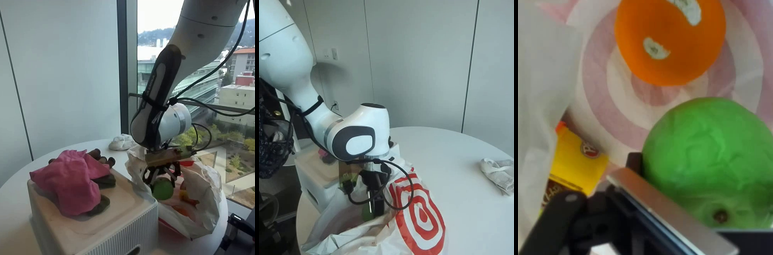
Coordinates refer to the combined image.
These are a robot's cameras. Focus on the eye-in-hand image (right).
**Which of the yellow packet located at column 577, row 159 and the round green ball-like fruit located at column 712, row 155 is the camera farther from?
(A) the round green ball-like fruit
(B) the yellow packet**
(B) the yellow packet

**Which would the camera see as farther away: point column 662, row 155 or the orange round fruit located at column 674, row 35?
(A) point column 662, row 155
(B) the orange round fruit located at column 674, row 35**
(B) the orange round fruit located at column 674, row 35

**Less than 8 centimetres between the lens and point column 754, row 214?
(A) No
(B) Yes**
(A) No

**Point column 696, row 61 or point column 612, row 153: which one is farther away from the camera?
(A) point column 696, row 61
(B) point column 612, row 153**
(B) point column 612, row 153

